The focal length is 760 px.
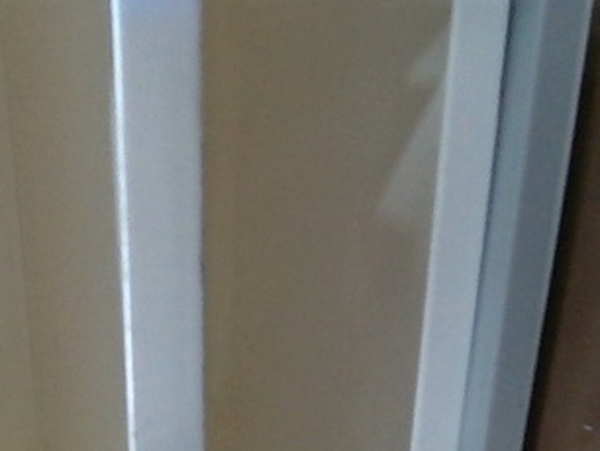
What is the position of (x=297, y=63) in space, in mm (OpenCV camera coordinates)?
(-1, -44, 214)

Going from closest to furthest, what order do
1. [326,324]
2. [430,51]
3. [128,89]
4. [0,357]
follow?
[128,89], [430,51], [326,324], [0,357]

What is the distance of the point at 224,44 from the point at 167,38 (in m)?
0.15

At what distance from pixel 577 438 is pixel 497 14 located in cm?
8.8

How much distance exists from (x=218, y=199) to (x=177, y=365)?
166mm

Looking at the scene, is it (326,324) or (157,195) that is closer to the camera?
(157,195)

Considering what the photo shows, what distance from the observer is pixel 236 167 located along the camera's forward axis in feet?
0.87

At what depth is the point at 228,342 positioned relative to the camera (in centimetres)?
28.1

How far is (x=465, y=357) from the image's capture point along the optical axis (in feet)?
0.54

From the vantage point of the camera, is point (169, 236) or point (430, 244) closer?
point (169, 236)

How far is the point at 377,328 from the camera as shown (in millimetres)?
183

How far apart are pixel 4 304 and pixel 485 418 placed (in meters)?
0.35

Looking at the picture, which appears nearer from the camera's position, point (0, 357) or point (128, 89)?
point (128, 89)

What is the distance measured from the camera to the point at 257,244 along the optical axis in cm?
25.1

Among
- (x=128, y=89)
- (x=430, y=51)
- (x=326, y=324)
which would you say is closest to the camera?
(x=128, y=89)

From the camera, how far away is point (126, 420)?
0.397 ft

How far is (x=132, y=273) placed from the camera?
0.11m

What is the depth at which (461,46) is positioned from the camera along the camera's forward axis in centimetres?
15.2

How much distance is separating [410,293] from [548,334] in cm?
3.2

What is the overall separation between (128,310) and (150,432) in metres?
0.02

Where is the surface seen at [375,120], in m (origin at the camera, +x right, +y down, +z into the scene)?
(0.017, -0.023, 0.178)

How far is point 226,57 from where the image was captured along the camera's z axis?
25.6 cm

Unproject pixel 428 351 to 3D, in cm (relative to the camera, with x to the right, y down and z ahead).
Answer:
(2.7, 2.8, 16.5)
